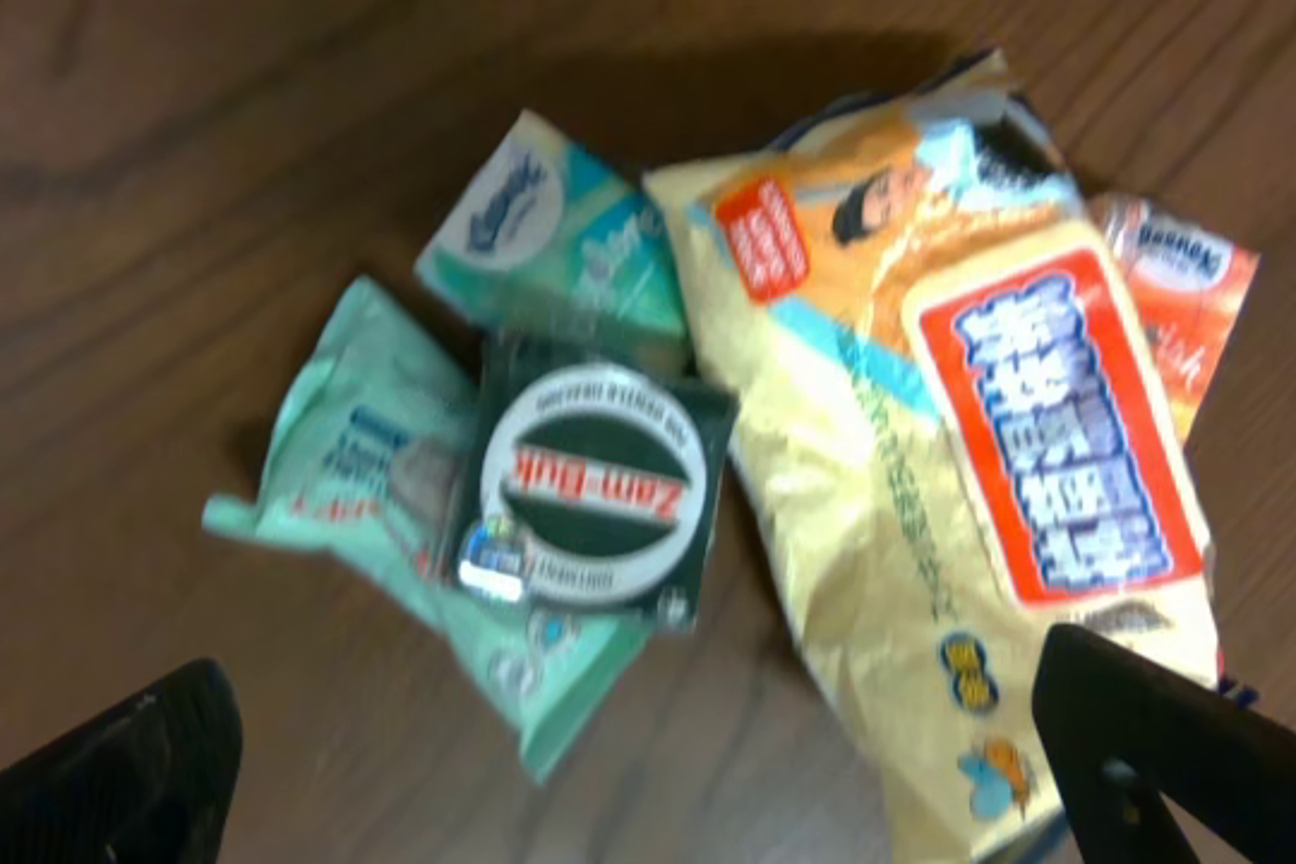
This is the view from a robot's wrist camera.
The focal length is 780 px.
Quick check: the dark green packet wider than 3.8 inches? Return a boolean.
false
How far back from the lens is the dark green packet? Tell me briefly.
Approximately 7.3 inches.
